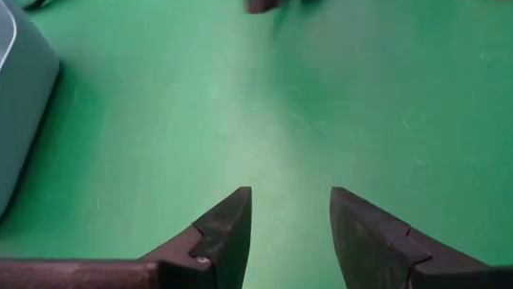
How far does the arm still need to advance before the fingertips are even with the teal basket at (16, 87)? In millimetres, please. 211 millimetres
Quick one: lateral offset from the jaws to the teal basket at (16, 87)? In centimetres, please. left: 25.4 centimetres
